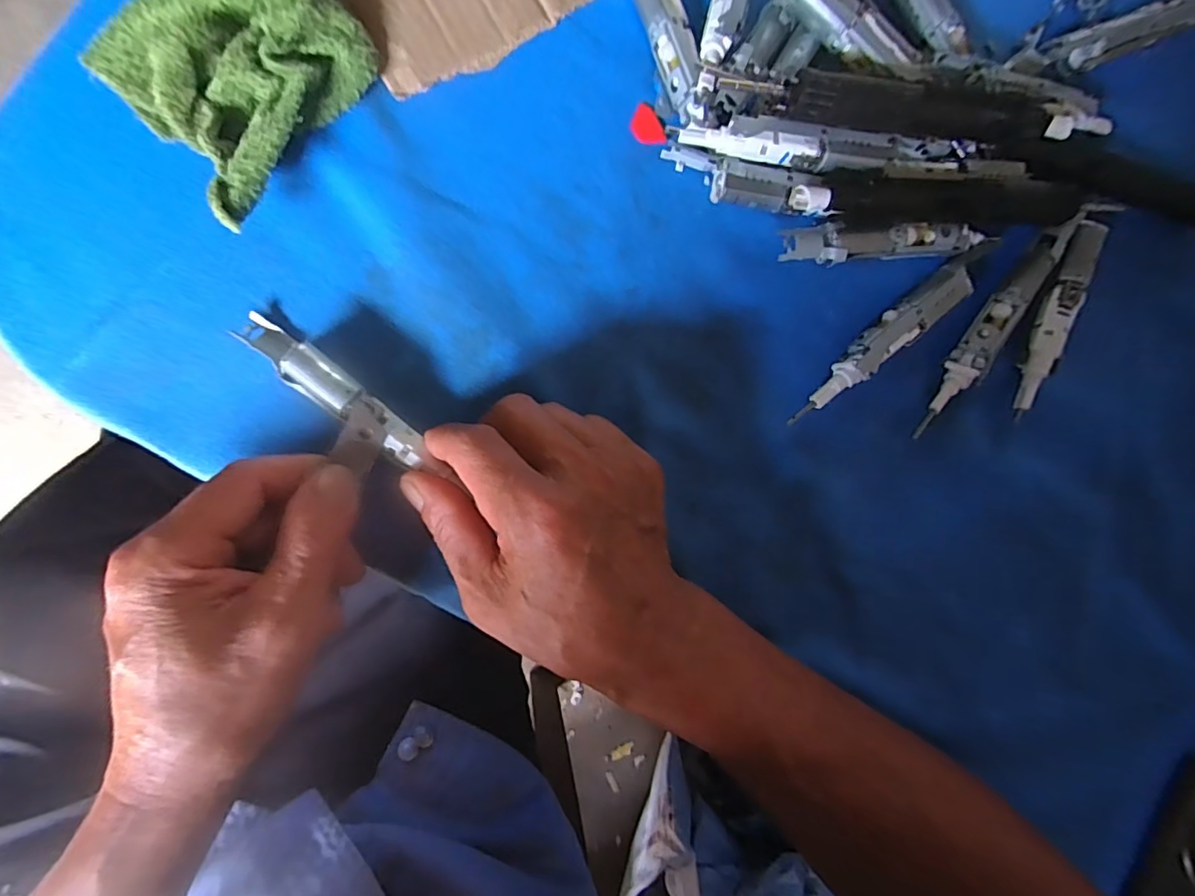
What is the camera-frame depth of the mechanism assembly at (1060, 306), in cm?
28.8
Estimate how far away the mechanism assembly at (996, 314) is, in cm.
28.4
